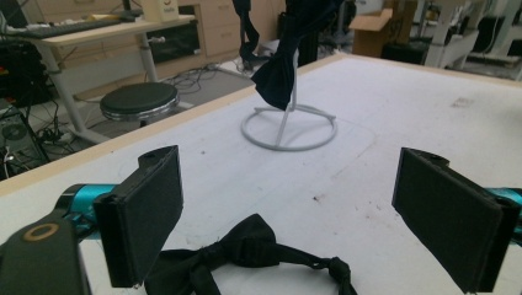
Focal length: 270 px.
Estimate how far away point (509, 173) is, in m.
0.286
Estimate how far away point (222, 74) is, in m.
2.676
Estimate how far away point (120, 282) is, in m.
0.067
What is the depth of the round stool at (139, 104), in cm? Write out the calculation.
Physical size ≈ 29.5 cm
Opposite edges: (101, 111), (177, 98)
Size in pixels = √((177 − 101)² + (111 − 98)²) = 77 px
Depth = focal length × physical size / size in pixels = 270 × 29.5 / 77 = 103.4 cm
